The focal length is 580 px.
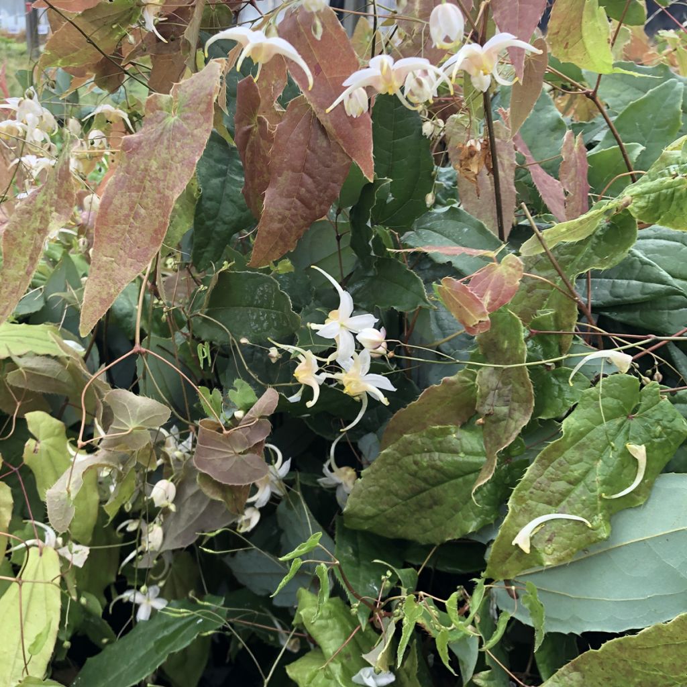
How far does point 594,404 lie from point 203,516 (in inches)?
9.0

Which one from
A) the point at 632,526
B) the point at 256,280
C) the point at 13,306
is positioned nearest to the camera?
the point at 13,306

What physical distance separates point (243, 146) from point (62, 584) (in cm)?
30

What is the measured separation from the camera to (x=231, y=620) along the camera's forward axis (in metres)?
0.35

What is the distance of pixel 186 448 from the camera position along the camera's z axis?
0.38 m

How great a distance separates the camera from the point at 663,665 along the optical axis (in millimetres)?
245

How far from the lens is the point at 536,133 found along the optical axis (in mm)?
415

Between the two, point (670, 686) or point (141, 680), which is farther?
point (141, 680)

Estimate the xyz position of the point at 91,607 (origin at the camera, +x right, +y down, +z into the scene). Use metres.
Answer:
(-0.16, 0.17, 0.38)

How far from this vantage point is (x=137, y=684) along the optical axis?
0.37m

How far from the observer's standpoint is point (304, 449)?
1.31ft

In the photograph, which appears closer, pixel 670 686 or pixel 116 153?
pixel 670 686

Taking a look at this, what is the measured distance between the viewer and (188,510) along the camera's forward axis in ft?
1.15

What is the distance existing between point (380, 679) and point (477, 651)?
5 cm

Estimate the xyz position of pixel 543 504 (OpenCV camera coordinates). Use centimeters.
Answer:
(9, 8, 28)

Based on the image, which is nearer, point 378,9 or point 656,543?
point 656,543

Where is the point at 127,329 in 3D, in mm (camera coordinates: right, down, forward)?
(-162, -10, 437)

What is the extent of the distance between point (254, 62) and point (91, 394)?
9.5 inches

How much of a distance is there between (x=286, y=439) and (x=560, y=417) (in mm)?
176

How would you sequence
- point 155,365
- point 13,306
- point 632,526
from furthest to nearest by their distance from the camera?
1. point 155,365
2. point 632,526
3. point 13,306

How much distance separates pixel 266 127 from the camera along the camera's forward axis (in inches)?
11.5

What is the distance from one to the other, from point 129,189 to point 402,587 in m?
0.23

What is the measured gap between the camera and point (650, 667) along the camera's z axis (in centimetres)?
25
